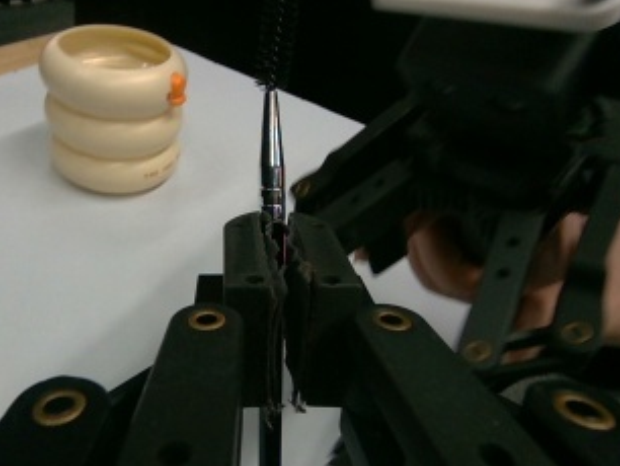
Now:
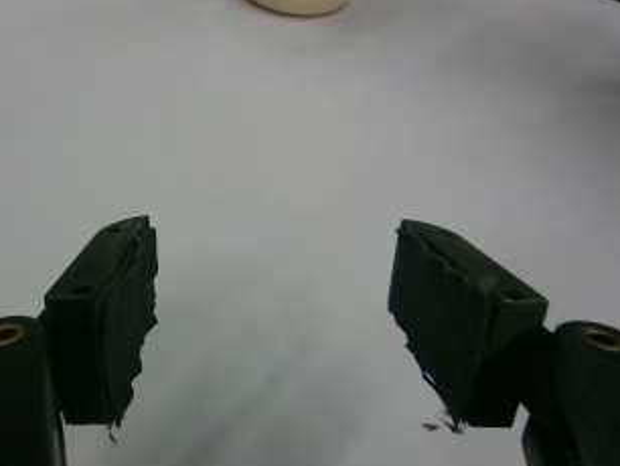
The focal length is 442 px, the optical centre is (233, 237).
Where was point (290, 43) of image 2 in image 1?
[107, 232]
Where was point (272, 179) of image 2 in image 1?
hidden
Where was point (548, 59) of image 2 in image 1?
hidden
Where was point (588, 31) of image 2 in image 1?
hidden
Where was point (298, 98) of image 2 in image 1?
[107, 309]
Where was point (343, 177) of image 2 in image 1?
hidden
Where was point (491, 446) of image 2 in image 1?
out of view
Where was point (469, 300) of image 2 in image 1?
on the gripper
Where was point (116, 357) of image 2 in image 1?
on the gripper
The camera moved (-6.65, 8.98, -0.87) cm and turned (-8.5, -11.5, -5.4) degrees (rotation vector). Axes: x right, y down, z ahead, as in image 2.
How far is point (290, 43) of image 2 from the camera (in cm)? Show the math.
Same point in image 1: (107, 232)
Lens distortion: small
Without the rotation = (107, 232) rotated by (8.5, 11.5, 5.4) degrees = (202, 160)
Shift in y = 160 - 43 = 117 px
Pixels from centre = 160 - 237 = -77 px
Depth = (focal length * move down - pixels from centre * move ahead) / shift = (442 * 8.98 - (-77) * (-0.87)) / 117 = (3969.16 - 66.99) / 117 = 3902.17 / 117 = 33.4 cm
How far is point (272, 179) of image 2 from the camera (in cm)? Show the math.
Same point in image 1: hidden, so can't triangulate
Depth ≈ 24.3 cm
